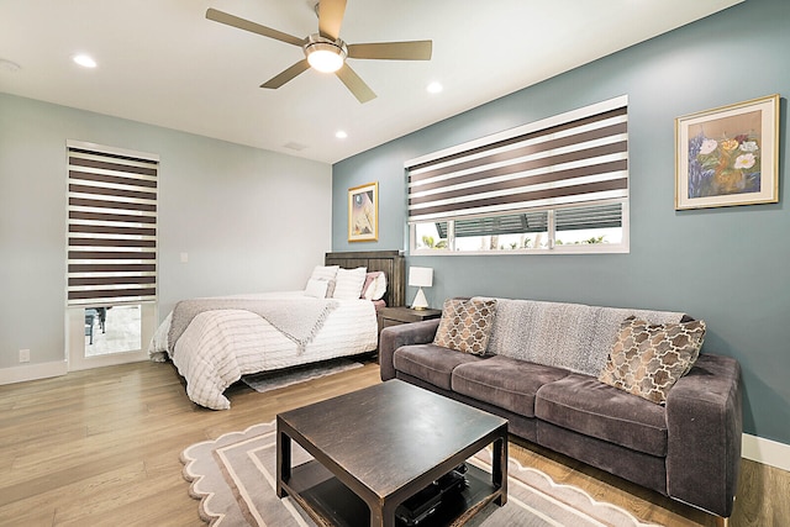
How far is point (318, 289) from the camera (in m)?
4.668
